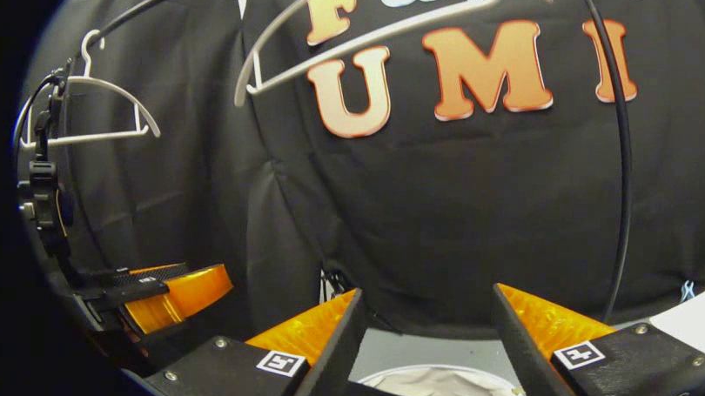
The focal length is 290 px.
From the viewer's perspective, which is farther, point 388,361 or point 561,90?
point 388,361

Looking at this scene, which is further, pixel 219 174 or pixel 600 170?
pixel 219 174

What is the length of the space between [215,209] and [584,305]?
138.3 cm

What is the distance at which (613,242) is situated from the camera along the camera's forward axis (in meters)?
0.562

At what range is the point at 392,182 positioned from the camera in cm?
81.8

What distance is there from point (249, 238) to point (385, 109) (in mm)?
693

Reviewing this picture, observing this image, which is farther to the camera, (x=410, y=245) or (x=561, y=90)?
(x=410, y=245)

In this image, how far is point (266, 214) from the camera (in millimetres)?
960

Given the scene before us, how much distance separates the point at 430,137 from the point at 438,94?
14.1 cm

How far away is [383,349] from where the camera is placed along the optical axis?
117.9cm

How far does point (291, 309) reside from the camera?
108.2 centimetres

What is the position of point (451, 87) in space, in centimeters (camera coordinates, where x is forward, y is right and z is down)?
(65.1, 25.4, -33.4)

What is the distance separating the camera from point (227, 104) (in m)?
0.895

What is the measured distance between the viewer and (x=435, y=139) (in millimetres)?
720

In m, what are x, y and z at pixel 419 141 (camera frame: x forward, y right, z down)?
(0.743, 0.186, -0.179)

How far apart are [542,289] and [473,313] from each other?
305mm

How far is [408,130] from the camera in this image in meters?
0.752

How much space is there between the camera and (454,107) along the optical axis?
26.04 inches

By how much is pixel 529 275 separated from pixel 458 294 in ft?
0.880

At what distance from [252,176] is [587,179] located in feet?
3.485

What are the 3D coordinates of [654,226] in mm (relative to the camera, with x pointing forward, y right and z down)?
(524, 1008, 177)
